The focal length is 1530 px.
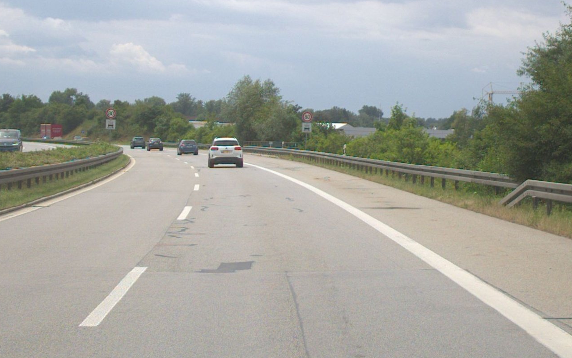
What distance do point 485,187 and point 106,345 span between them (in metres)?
29.2

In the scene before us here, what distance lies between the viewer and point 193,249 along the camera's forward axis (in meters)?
22.3

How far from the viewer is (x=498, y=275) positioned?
17621 millimetres

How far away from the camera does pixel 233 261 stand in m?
20.1

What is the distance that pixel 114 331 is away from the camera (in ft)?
41.1

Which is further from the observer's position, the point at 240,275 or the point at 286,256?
the point at 286,256

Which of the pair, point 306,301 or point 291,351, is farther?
point 306,301

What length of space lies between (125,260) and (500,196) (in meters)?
14.5

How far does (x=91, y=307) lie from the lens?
14.4 meters

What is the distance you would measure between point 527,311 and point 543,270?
4.54 m

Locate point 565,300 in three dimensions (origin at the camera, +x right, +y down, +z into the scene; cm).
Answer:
(269, 116, 1480)

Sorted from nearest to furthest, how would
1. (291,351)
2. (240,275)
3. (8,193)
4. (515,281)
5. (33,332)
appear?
(291,351), (33,332), (515,281), (240,275), (8,193)

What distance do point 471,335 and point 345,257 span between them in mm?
8231

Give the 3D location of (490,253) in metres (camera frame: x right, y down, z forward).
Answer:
(2.81, 1.01, 21.05)

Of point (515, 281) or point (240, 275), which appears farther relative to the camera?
point (240, 275)

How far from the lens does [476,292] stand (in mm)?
15374

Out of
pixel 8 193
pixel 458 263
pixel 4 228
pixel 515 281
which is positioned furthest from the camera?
pixel 8 193

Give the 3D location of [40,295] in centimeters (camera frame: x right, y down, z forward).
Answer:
(-249, 117, 1550)

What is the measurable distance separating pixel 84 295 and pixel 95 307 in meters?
1.08

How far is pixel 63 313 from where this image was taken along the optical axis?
13.9 meters

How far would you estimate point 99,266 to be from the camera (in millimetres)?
19337

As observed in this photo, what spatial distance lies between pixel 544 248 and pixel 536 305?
24.8 ft

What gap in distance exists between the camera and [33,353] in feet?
36.8
